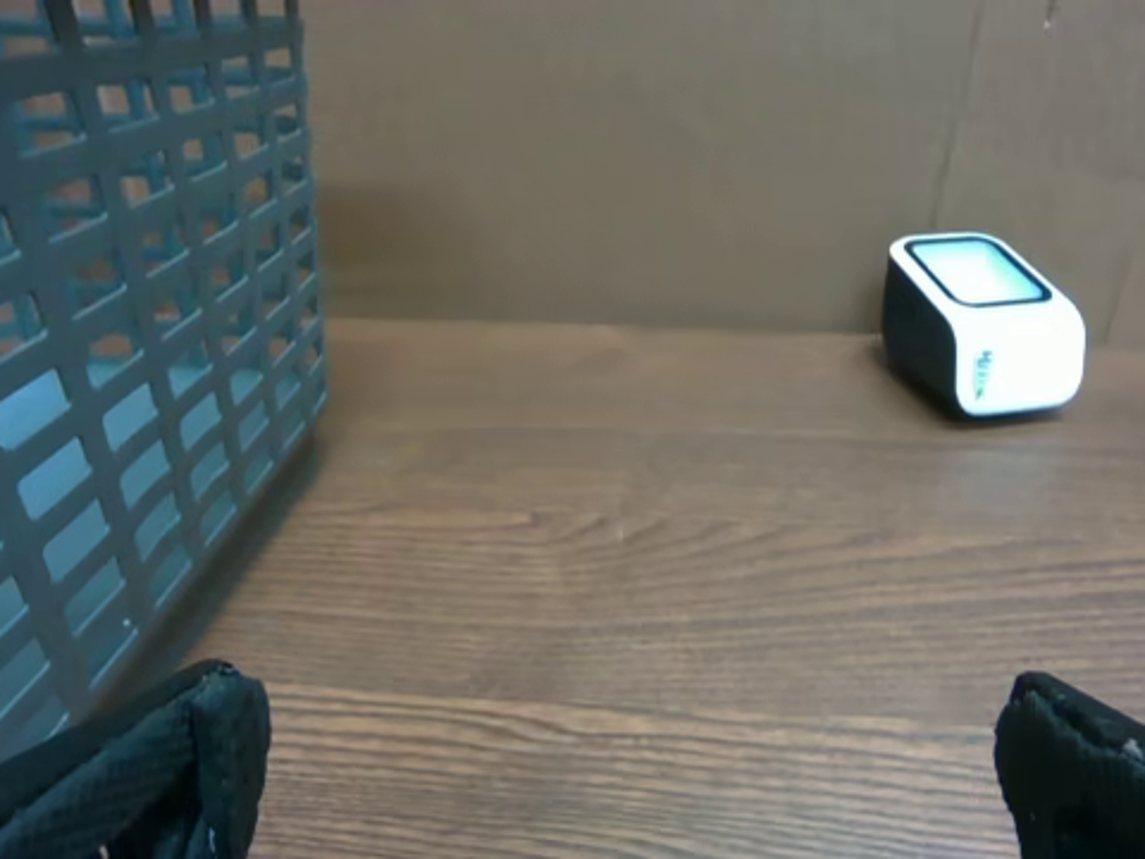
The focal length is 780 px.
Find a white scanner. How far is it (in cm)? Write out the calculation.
Position in the image: (983, 323)
Edges: (881, 326), (1084, 326)
Apparent span = 1084 − 881 = 203 px
Actual span ≈ 12.5 cm
Depth = focal length × actual span / apparent span = 780 × 12.5 / 203 = 48.0 cm
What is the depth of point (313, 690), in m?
0.304
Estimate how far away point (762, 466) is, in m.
0.445
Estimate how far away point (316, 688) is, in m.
0.306
